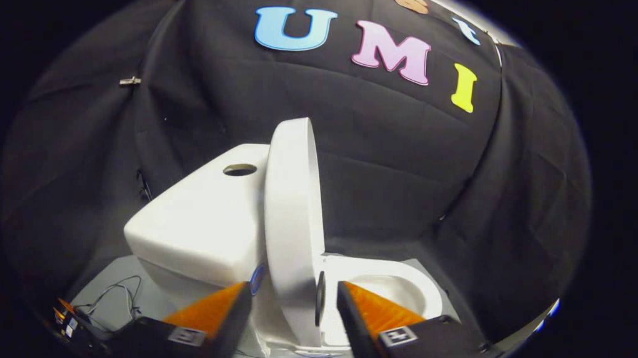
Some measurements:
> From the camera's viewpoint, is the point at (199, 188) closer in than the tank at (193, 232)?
no
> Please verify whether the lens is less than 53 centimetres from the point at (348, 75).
no
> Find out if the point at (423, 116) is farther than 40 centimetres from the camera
yes
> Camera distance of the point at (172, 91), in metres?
0.615 metres or so.
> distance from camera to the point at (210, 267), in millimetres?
The camera is 126 millimetres from the point at (210, 267).
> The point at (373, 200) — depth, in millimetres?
About 941 millimetres.
